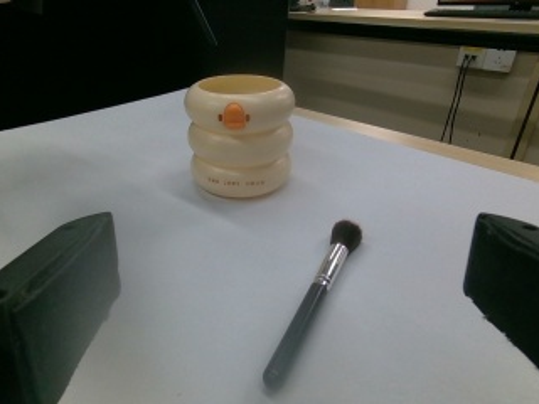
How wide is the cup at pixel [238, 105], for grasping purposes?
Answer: 3.9 inches
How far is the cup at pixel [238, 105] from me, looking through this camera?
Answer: 11.8 inches
